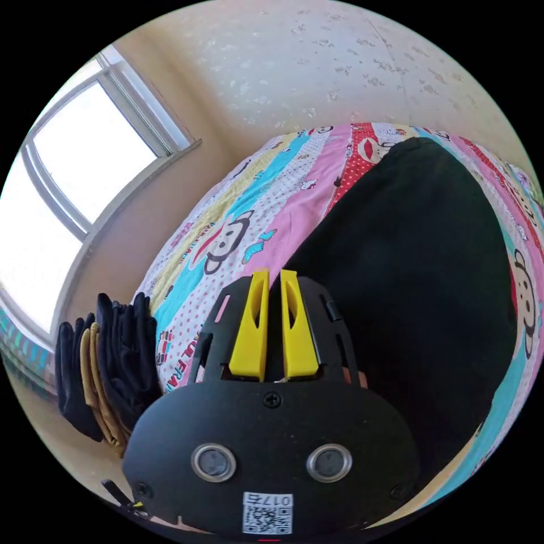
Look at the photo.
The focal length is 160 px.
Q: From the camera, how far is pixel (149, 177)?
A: 30.3in
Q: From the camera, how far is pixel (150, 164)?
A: 29.7in
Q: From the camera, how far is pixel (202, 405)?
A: 1.6in
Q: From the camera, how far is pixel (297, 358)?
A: 2.5in
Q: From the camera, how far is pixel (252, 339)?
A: 2.8in
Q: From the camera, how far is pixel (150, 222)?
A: 33.6in
